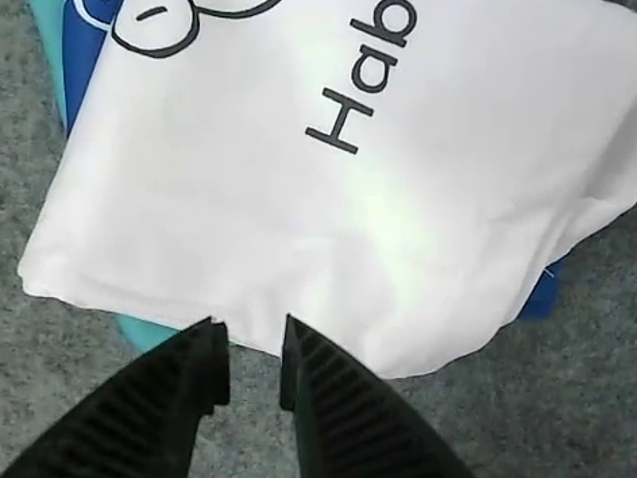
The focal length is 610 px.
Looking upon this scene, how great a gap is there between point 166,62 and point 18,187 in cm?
9.4

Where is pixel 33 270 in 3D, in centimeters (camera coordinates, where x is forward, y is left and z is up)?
(17.7, 8.5, -0.9)

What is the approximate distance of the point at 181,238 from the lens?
188mm

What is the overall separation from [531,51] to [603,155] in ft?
0.12

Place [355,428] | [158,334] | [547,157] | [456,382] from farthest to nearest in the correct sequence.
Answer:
[456,382]
[158,334]
[547,157]
[355,428]

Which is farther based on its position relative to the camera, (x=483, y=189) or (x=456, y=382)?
(x=456, y=382)

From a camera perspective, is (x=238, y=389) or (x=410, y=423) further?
(x=238, y=389)

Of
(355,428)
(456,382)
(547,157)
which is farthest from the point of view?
(456,382)

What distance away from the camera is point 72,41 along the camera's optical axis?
0.20 metres

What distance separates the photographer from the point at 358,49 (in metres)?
0.19

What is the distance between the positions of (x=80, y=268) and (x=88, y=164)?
1.23 inches

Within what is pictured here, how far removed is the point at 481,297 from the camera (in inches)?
7.56

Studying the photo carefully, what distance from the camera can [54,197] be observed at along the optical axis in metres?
0.18

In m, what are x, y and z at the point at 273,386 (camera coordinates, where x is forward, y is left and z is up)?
(0.254, 0.019, -0.062)

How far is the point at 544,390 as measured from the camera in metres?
0.27

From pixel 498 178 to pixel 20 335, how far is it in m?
0.19

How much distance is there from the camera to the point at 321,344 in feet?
0.41

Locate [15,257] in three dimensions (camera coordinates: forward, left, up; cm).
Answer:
(23.9, 12.2, -0.7)

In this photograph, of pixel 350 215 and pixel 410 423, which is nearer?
pixel 410 423

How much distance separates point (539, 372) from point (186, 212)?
16.5 centimetres

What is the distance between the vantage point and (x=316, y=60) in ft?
0.64

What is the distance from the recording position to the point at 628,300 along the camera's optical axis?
10.39 inches

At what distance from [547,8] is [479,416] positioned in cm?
16.3
